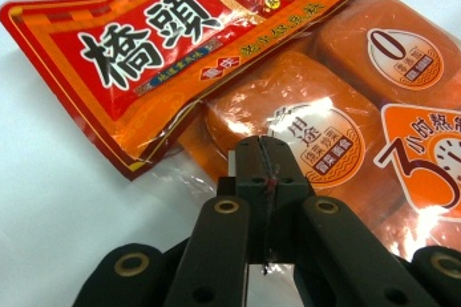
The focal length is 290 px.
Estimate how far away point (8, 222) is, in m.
0.108
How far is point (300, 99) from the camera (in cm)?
10.9
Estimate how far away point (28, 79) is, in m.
0.136
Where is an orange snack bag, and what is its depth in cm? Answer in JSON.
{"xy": [381, 47], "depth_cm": 13.2}
